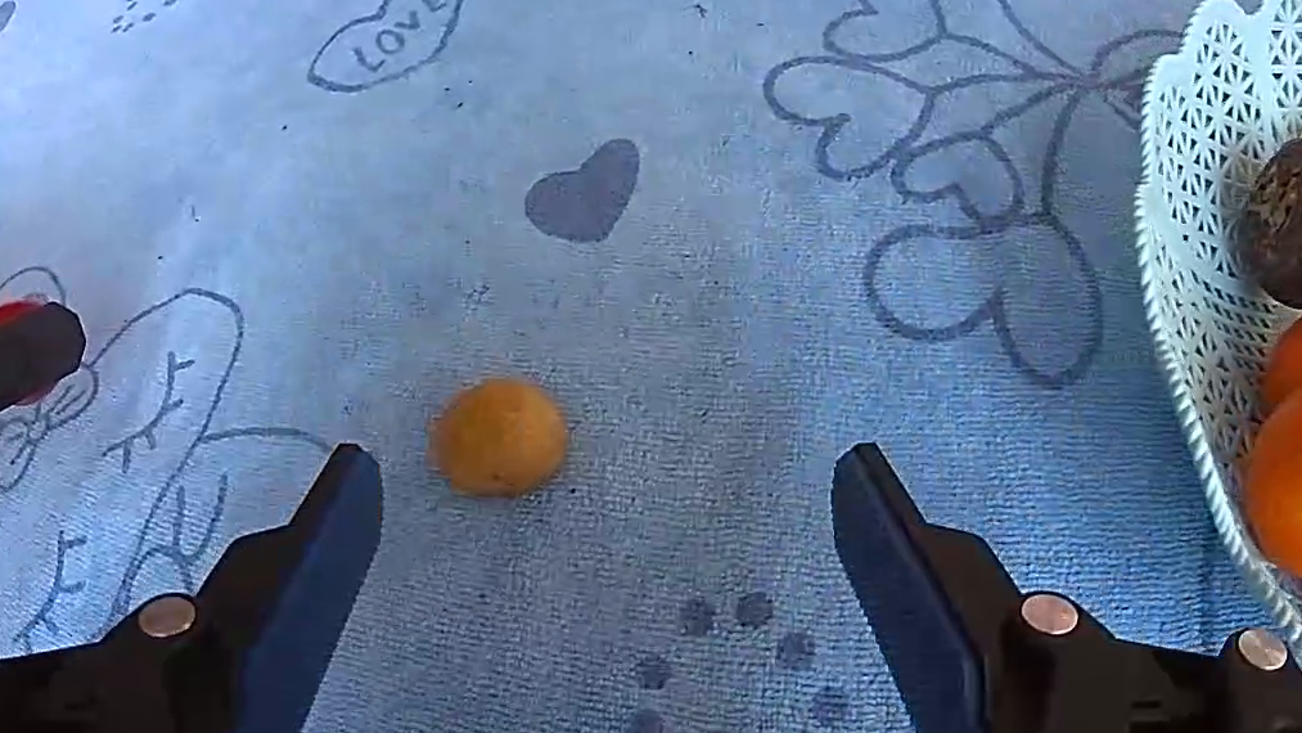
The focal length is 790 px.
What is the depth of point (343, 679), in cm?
14.4
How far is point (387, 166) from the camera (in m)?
0.246
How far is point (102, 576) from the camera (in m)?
0.168
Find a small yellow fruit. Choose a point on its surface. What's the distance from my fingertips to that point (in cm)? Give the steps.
Where the fingertips would meet: pixel (604, 475), depth ≈ 12.9 cm
Small yellow fruit: pixel (499, 435), depth ≈ 15.8 cm
Forward = object depth - fingertip depth = 15.8 - 12.9 = 2.9 cm
Right of the fingertips ≈ -2.1 cm
Down from the fingertips ≈ 0.0 cm
Distance = √(forward² + right² + down²) = √(2.9² + (-2.1)² + 0.0²) = 3.6 cm
